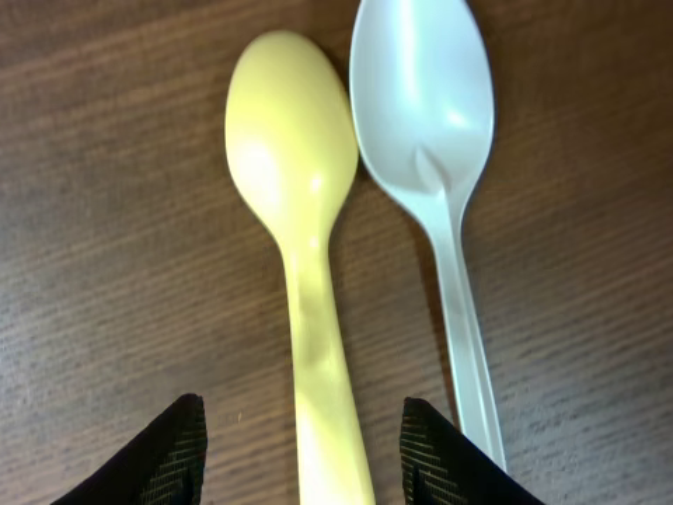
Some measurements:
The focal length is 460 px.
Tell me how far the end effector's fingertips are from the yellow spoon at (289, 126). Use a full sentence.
Distance from the claw tips to the yellow spoon at (289, 126) is estimated at 7.0cm.
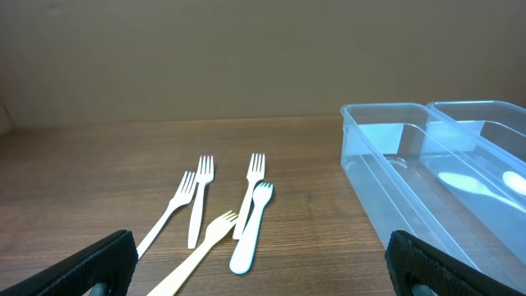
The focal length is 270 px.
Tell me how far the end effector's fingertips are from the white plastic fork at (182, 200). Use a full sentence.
Distance from the claw tips to the white plastic fork at (182, 200) is estimated at 30.6cm.
